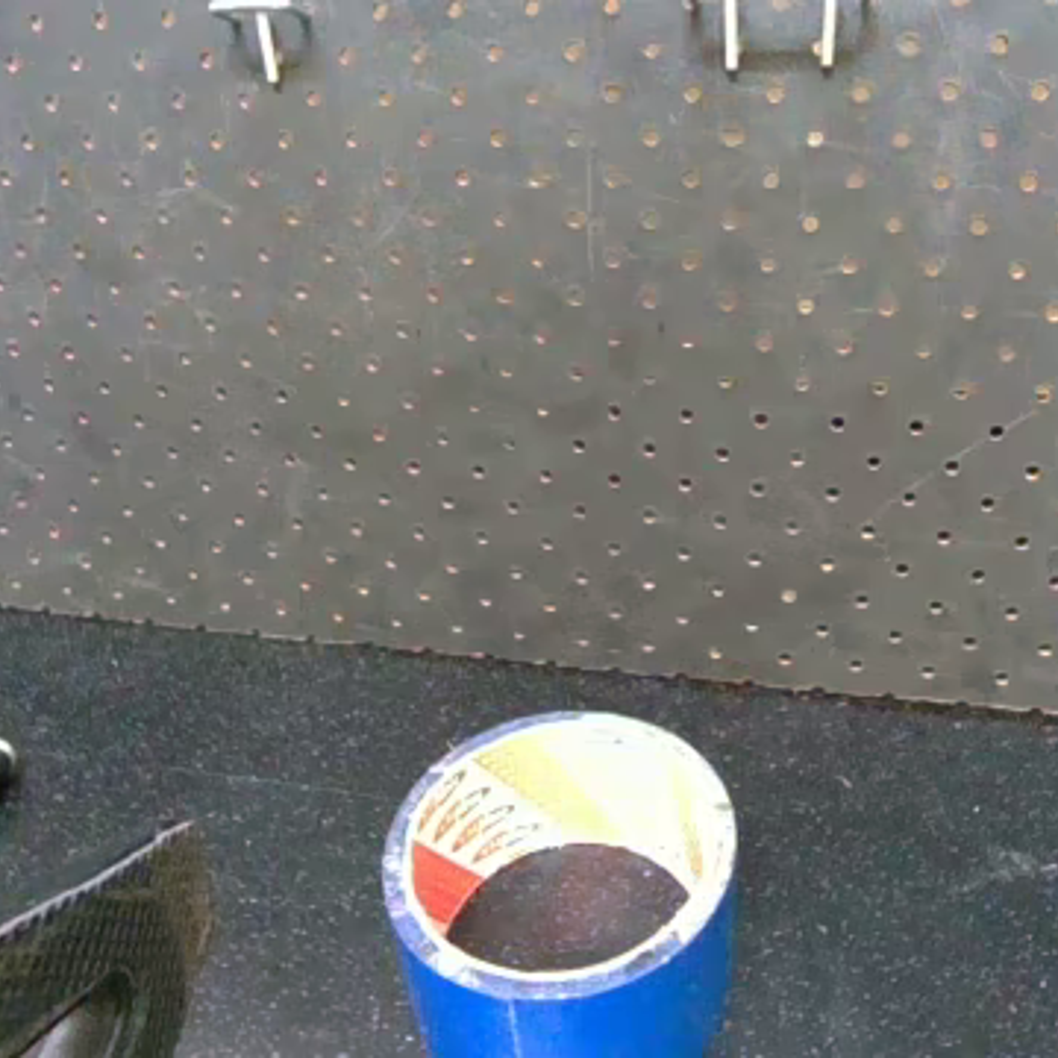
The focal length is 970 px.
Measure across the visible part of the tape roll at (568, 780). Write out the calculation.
Physical size ≈ 8.4 cm
Opposite edges: (383, 884), (730, 884)
Apparent size = 730 − 383 = 347 px
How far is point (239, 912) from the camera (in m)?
0.286
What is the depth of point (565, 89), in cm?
30.8
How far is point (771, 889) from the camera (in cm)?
28.8
